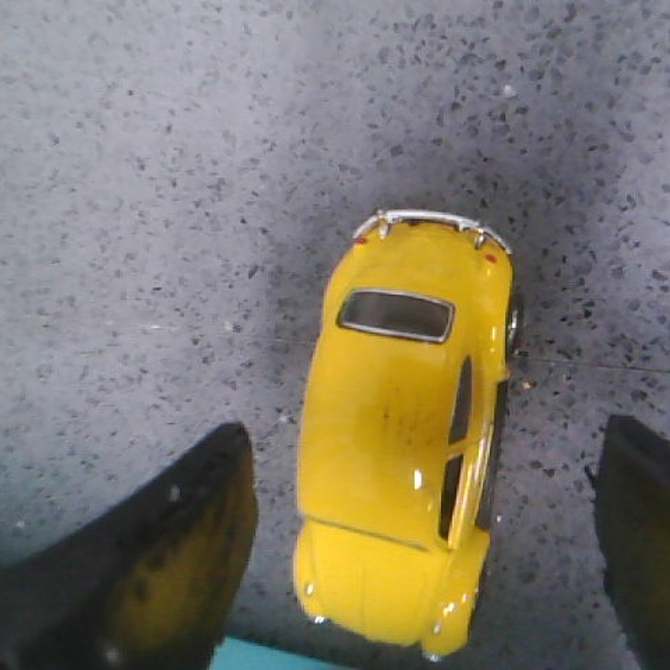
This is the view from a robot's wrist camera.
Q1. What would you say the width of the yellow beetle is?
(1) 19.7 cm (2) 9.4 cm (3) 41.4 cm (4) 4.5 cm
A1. 4

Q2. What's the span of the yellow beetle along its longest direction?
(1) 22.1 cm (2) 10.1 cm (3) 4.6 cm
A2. 2

